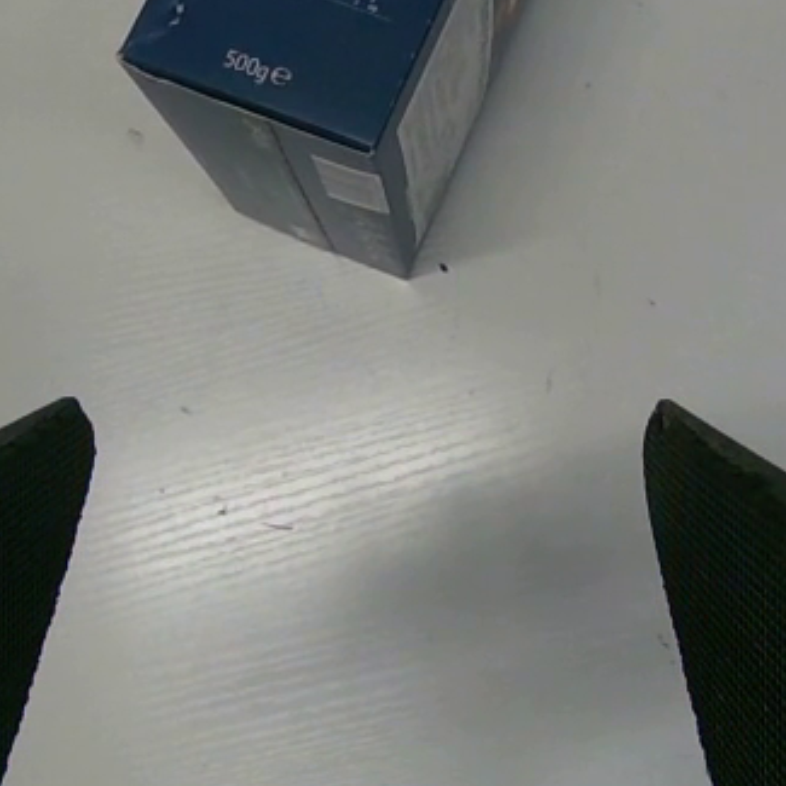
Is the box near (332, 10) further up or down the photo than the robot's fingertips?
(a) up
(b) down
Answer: (a) up
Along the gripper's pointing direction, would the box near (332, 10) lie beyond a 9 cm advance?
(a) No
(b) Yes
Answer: (b) Yes
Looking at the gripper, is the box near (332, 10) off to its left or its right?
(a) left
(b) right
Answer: (a) left
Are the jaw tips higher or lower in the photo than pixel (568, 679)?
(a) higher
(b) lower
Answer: (a) higher
